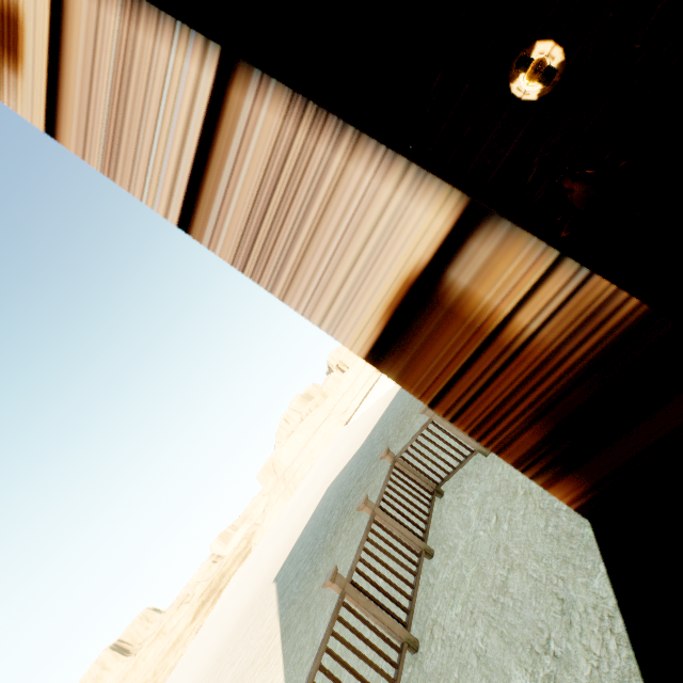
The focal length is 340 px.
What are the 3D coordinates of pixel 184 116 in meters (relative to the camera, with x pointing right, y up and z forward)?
(-0.18, 0.25, 0.39)

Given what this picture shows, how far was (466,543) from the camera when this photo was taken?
11.7 feet

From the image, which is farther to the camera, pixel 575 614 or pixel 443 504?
pixel 443 504

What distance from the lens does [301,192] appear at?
0.36 m

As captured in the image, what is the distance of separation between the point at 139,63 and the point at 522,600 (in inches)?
134

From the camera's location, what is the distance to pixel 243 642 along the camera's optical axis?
12.5 meters

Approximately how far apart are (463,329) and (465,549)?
4024mm

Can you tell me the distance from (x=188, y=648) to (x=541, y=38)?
3712 inches

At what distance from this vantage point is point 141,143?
418 millimetres

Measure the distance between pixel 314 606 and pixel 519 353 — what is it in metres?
8.90

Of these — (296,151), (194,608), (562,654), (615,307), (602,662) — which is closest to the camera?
(615,307)

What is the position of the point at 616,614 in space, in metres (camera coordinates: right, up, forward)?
(1.49, -1.48, 1.85)

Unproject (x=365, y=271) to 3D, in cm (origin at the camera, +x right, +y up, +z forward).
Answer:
(3, 7, 36)

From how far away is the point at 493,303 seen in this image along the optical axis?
12.9 inches

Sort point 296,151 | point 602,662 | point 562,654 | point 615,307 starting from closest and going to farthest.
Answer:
point 615,307 < point 296,151 < point 602,662 < point 562,654

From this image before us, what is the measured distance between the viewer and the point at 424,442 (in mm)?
7746

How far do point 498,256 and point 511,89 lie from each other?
378cm

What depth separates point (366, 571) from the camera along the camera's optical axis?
575 cm

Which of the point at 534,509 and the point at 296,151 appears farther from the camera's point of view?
the point at 534,509

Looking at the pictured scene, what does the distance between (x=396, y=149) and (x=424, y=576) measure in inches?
188

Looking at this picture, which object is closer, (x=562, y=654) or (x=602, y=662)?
(x=602, y=662)

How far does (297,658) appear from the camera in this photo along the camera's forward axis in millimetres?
6062

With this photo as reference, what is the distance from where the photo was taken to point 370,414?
2981cm
